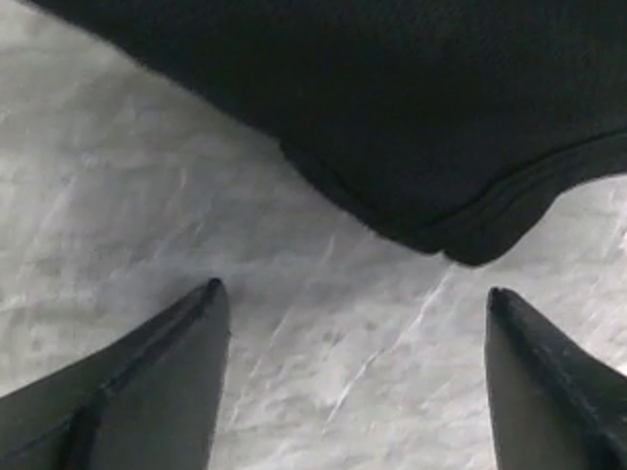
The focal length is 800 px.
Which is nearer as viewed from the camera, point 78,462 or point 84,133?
point 78,462

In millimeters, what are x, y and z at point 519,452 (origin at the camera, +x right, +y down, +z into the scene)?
(28, 30, 108)

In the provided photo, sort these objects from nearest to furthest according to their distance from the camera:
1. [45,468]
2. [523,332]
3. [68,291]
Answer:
[45,468] < [523,332] < [68,291]

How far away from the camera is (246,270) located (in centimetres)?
15.2

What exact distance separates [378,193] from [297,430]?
65mm

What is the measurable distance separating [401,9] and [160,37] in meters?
0.035

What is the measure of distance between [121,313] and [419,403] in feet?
0.250

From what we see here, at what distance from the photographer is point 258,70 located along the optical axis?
0.121 meters

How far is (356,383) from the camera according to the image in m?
0.179

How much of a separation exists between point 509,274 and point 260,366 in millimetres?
57

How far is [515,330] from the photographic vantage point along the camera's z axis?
116 millimetres

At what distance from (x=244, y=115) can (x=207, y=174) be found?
1.3 centimetres

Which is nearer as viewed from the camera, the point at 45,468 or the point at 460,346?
the point at 45,468

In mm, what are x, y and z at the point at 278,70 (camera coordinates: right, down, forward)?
(-5, -25, 122)

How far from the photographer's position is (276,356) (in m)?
0.167

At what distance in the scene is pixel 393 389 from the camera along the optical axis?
0.184 m

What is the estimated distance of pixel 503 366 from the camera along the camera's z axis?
123mm

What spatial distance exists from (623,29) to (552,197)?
0.129ft

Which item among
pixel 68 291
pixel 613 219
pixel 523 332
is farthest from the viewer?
pixel 613 219

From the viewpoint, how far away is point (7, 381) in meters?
0.152

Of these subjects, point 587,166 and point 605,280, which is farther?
point 605,280

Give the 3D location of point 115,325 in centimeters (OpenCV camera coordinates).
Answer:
(-3.6, 1.7, 15.2)

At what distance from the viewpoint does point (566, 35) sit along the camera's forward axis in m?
0.129
